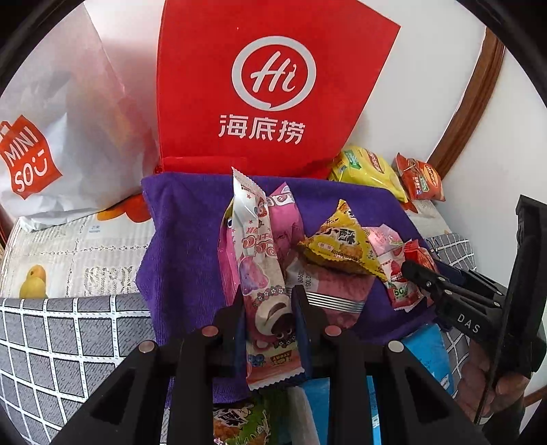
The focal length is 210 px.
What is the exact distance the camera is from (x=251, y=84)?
0.532ft

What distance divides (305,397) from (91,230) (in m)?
0.262

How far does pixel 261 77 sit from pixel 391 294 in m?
0.267

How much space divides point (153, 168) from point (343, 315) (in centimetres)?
26.3

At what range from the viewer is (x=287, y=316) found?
0.097 meters

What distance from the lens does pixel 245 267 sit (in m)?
0.104

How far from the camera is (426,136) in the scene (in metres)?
0.406

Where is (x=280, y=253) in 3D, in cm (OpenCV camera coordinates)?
(0.7, 1.1, 14.8)

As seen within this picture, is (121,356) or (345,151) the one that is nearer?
(121,356)

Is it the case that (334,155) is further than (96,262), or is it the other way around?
(334,155)

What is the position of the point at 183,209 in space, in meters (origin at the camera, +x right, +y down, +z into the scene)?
(-0.085, -0.028, 0.194)

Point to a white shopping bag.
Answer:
[51, 137]

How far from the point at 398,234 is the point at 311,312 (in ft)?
0.846

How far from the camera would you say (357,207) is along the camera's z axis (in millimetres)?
287

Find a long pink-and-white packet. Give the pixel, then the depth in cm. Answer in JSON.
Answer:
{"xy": [263, 274], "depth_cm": 10.3}

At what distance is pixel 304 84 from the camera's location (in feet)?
0.557

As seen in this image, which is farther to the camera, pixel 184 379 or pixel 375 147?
pixel 375 147

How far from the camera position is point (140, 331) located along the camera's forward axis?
0.446 ft

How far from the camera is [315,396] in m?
0.097
